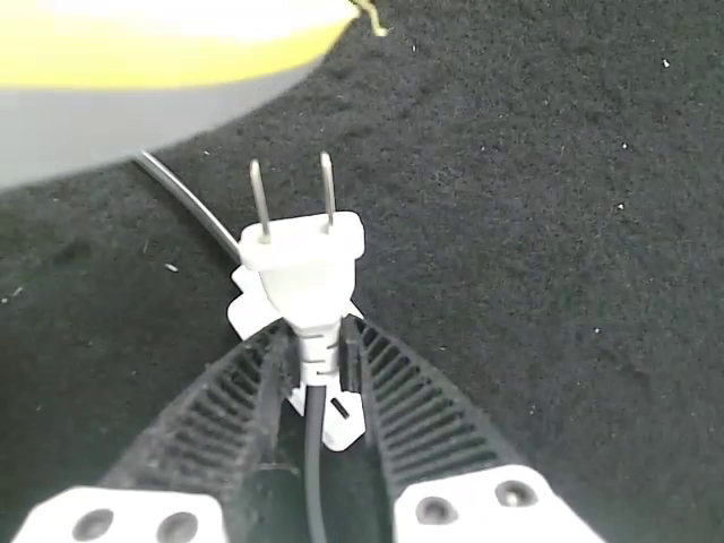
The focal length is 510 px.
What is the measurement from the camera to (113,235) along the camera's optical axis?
148 millimetres

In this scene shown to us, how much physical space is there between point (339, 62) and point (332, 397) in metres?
0.106

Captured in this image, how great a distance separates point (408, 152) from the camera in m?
0.168

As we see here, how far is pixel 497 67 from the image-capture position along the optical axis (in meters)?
0.180

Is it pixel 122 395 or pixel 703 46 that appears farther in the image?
pixel 703 46

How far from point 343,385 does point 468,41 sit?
129 millimetres

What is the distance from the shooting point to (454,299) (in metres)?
0.164

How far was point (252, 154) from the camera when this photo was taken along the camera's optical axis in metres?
0.159

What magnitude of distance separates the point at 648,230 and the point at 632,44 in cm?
7.1

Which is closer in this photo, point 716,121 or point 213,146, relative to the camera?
point 213,146

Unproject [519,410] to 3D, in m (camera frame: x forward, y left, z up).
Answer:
(0.162, -0.052, -0.046)

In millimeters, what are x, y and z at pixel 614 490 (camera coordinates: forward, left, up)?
(164, -82, -72)

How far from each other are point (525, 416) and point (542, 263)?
0.050 meters

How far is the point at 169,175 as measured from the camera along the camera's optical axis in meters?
0.153

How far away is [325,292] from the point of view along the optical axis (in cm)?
11.0

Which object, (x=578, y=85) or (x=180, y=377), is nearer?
(x=180, y=377)

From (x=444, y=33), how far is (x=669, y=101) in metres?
0.089

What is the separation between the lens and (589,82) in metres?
0.186

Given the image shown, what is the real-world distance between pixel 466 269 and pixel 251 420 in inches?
3.80

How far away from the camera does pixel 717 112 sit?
19.5 cm

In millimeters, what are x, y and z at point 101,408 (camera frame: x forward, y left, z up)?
(140, 69, -39)

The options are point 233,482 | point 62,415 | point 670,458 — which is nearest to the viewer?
point 233,482

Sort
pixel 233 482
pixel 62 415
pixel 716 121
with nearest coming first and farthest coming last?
pixel 233 482
pixel 62 415
pixel 716 121
